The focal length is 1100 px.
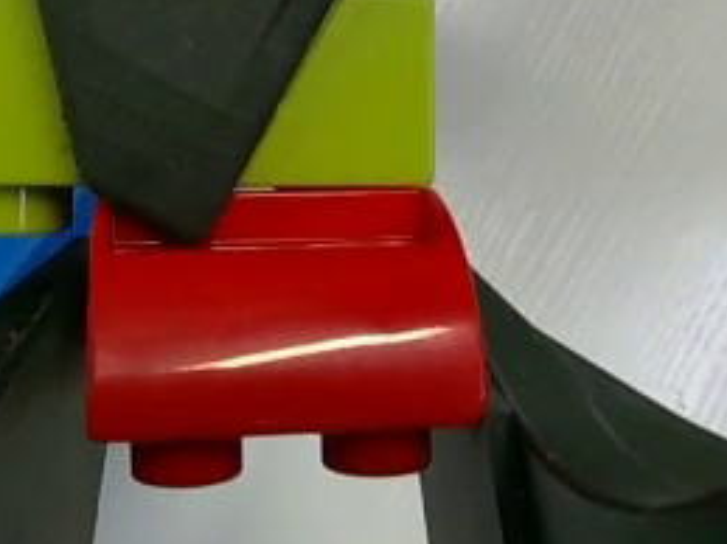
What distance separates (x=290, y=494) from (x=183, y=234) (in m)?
0.25

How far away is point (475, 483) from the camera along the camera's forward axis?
92 millimetres

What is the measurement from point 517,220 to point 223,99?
27.3cm

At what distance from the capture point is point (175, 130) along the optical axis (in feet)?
0.30

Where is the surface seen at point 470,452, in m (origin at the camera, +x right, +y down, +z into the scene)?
(0.009, 0.015, 0.098)

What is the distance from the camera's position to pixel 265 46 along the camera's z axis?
0.09 m

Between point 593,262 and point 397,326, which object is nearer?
point 397,326

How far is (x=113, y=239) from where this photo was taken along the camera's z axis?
0.10m

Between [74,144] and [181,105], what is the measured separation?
0.033 ft

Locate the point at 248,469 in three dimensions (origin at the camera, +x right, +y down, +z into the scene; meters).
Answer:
(-0.035, 0.058, 0.337)

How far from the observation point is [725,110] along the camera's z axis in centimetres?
37.1

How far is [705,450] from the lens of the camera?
0.265 feet

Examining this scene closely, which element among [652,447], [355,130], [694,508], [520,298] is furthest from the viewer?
[520,298]

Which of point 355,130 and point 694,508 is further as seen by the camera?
point 355,130

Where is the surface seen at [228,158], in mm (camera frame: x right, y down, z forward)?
(-11, -10, 92)

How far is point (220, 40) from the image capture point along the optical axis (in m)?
0.09

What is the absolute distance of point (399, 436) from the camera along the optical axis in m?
0.10

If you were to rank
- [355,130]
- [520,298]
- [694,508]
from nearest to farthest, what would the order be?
1. [694,508]
2. [355,130]
3. [520,298]

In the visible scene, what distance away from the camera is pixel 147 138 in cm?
9.1

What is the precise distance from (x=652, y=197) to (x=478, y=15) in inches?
3.25

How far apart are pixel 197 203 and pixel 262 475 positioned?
0.830 ft
